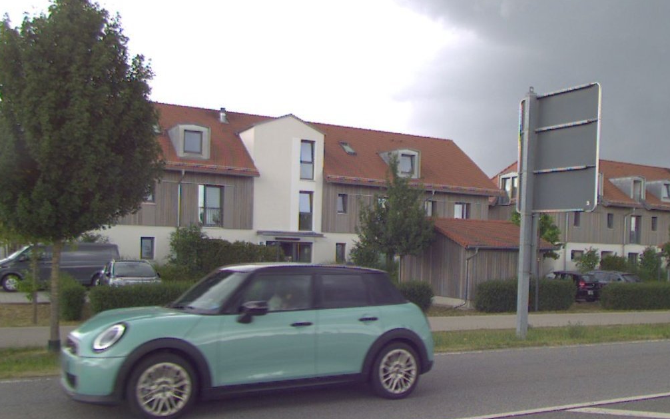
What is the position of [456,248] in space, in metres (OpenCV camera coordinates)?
(5.02, 1.55, 26.85)

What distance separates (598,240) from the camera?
50580mm

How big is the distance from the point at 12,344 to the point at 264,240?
2188 centimetres

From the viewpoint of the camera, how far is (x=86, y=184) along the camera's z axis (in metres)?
11.6

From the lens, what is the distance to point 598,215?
50.5 metres

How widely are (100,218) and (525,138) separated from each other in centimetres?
1019

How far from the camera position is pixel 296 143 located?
3855 cm

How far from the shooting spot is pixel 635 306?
26.8 m

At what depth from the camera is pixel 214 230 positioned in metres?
36.1

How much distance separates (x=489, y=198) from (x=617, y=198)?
32.1 feet

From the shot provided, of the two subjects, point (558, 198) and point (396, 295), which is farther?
point (558, 198)

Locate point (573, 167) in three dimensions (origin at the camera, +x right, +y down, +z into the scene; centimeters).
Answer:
(564, -94, 1546)

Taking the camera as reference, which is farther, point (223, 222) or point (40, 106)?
point (223, 222)

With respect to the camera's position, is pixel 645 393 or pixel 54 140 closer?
pixel 645 393

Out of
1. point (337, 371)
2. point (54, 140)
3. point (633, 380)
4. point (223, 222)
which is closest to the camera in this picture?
point (337, 371)

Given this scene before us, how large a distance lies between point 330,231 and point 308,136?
219 inches

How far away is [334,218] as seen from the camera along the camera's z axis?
3954 cm

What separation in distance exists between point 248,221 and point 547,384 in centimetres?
3013

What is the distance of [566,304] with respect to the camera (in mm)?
26605

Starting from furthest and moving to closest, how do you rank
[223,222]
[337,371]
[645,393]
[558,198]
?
1. [223,222]
2. [558,198]
3. [645,393]
4. [337,371]

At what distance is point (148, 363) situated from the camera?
645cm

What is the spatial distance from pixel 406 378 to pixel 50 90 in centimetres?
757

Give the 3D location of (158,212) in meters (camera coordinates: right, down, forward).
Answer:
(-9.19, 0.19, 34.64)
